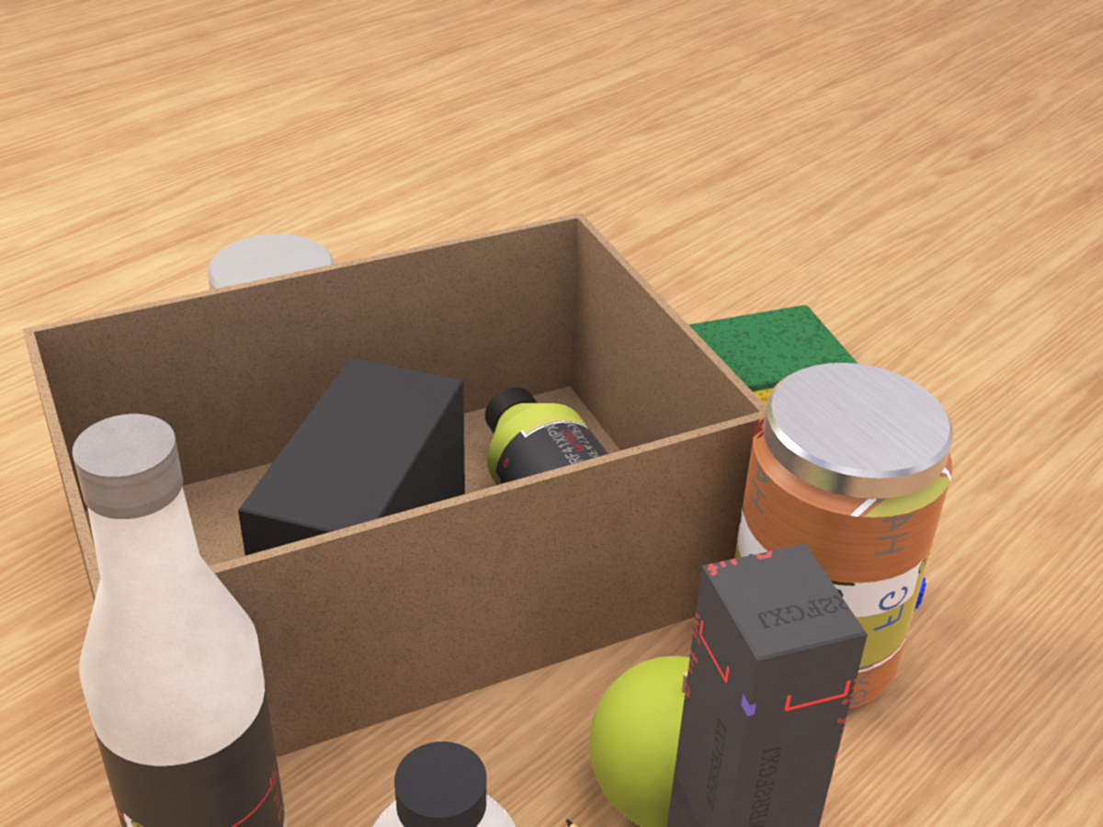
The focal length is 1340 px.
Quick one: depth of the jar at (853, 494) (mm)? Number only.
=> 542
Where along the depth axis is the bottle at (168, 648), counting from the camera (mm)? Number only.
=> 431
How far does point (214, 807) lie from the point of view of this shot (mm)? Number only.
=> 472
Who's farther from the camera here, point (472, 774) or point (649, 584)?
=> point (649, 584)
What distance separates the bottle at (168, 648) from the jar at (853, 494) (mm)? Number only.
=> 273
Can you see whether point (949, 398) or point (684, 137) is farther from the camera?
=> point (684, 137)
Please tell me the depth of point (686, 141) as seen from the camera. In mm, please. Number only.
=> 1089
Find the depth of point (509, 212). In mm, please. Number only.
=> 988
